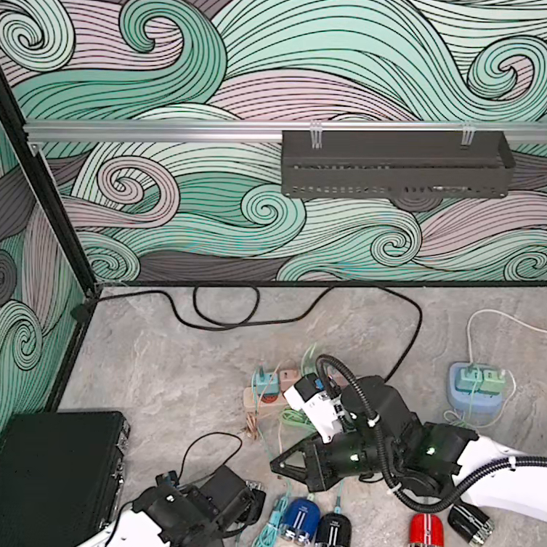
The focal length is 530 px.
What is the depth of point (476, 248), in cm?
121.5
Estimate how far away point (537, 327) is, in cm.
115.4
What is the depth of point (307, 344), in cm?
111.8
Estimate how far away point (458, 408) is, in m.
1.014
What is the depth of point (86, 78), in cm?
92.2
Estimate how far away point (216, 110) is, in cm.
95.4
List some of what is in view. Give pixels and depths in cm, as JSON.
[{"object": "black electric shaver", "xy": [334, 537], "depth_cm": 83.5}, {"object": "black power strip cable", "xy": [229, 306], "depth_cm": 120.3}]
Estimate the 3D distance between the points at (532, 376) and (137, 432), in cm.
78.6
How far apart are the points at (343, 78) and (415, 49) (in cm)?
12.8
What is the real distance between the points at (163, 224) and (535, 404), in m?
0.859
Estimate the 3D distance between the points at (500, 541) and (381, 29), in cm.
85.3
